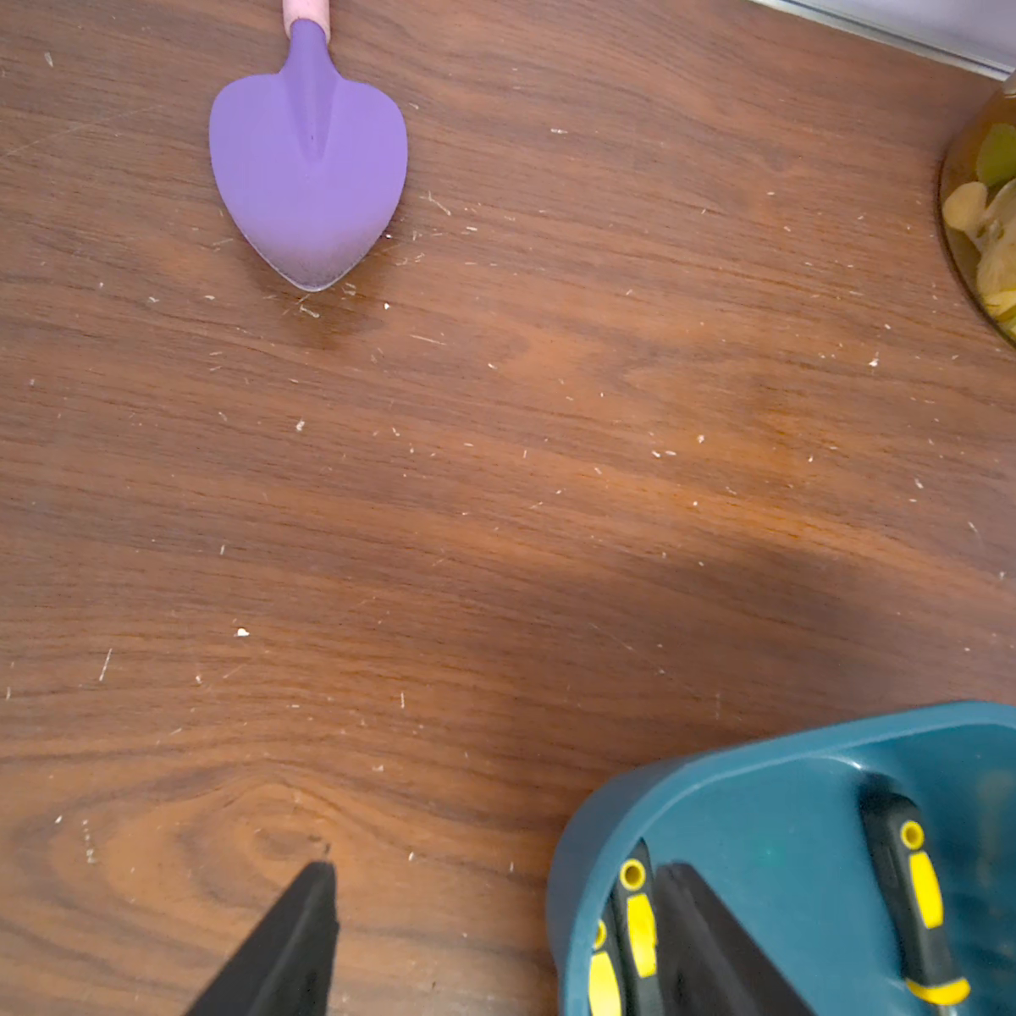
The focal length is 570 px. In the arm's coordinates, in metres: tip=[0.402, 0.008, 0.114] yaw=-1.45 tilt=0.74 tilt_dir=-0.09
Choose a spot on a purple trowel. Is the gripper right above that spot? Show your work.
Purple trowel: pixel (309, 168)
Where the gripper would land: (433, 792)
Gap right in the picture ~ -0.053 m
Gap up in the picture ~ 0.211 m
Picture right, in the arm's axes = (cos(yaw), sin(yaw)) = (cos(-1.45), sin(-1.45)) = (0.121, -0.993)
Picture up, in the arm's axes = (-sin(yaw), cos(yaw)) = (0.993, 0.121)
Move = gap right * picture right + gap up * picture up = -0.053 * (0.121, -0.993) + 0.211 * (0.993, 0.121) = (0.203, 0.078) m
Goal = tip + move = (0.402, 0.008) + (0.203, 0.078) = (0.605, 0.086) m
Distance to move = sqrt(0.203**2 + 0.078**2) = 0.217 m
Lined up (within 0.02 m)? 0.217 >= 0.02, so no
